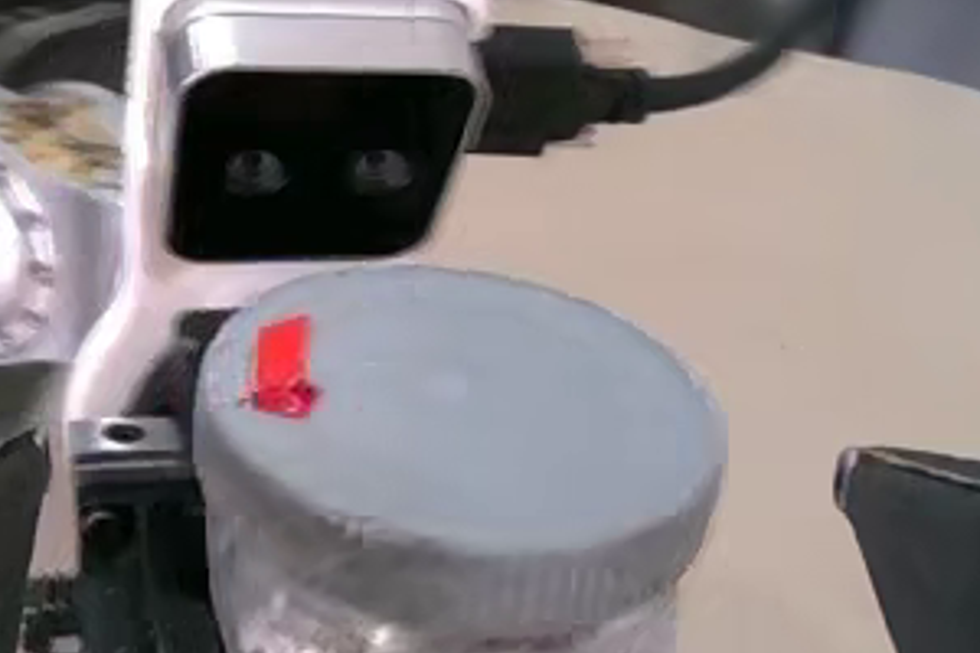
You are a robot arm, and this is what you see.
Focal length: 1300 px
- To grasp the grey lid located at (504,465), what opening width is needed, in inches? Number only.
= 1.7
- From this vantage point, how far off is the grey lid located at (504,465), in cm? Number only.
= 10.6
